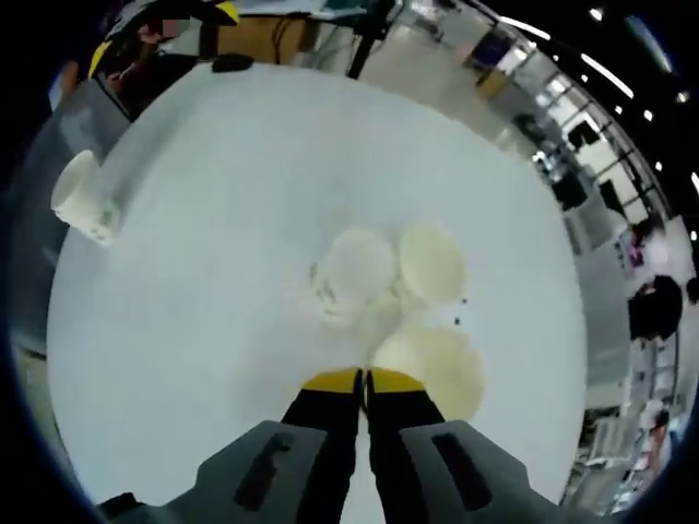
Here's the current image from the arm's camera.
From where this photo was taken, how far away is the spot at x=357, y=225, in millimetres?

Depth: 272 millimetres.

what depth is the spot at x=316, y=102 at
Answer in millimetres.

Roughly 336 millimetres.

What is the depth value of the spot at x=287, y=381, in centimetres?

Looks like 18.9 centimetres.

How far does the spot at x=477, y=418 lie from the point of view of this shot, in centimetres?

I'd estimate 23.6 centimetres.

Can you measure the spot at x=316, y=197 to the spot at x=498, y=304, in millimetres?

It's about 306 millimetres.

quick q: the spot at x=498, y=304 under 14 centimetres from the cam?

Nope.

